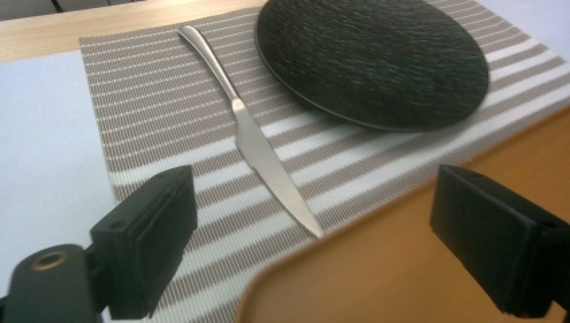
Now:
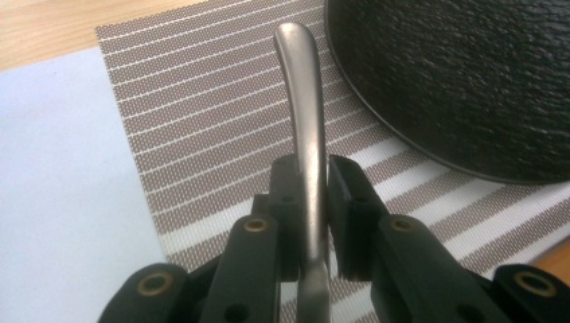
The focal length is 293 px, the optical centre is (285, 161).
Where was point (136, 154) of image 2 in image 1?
[99, 119]
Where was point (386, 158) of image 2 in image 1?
[304, 124]
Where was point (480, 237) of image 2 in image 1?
[379, 177]
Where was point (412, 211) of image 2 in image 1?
[322, 159]
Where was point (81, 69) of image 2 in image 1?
[62, 64]
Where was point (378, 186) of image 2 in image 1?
[296, 142]
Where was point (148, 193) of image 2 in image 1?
[106, 145]
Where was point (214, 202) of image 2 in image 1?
[160, 152]
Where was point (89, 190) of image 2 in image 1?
[55, 143]
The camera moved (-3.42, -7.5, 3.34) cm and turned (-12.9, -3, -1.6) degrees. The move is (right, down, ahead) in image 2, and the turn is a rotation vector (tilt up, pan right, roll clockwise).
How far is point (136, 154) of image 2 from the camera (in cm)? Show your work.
In image 1: (99, 119)
Lens distortion: small
Without the rotation = (99, 119) rotated by (12.9, 3, 1.6) degrees = (112, 45)
Shift in y = 45 - 154 = -109 px
Pixels from centre = 45 - 161 = -116 px
Depth = (focal length * move down - pixels from centre * move ahead) / shift = (293 * (-7.5) - (-116) * 3.34) / (-109) = (-2197.5 - (-387.44)) / (-109) = -1810.06 / (-109) = 16.6 cm
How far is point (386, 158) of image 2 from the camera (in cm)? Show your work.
In image 1: (304, 124)
Lens distortion: small
Without the rotation = (304, 124) rotated by (12.9, 3, 1.6) degrees = (323, 54)
Shift in y = 54 - 158 = -104 px
Pixels from centre = 54 - 161 = -107 px
Depth = (focal length * move down - pixels from centre * move ahead) / shift = (293 * (-7.5) - (-107) * 3.34) / (-104) = (-2197.5 - (-357.38)) / (-104) = -1840.12 / (-104) = 17.7 cm
